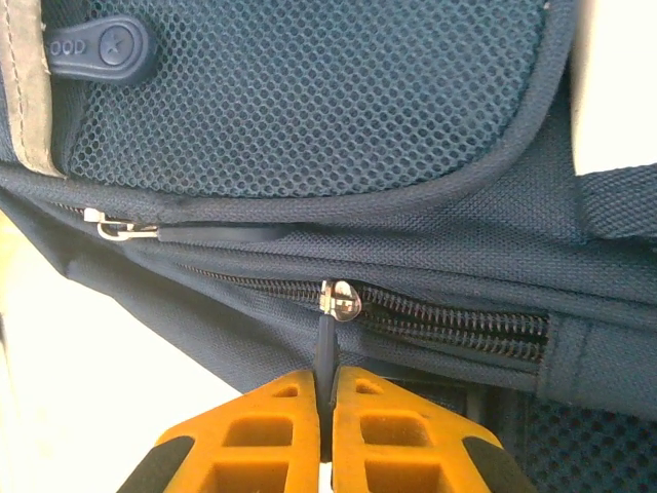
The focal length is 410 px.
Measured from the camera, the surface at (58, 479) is 27.0 centimetres away.
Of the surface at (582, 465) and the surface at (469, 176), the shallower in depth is the surface at (469, 176).
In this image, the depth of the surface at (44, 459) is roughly 28.2 centimetres.
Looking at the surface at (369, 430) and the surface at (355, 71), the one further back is the surface at (355, 71).
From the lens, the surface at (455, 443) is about 6.2 centimetres away.
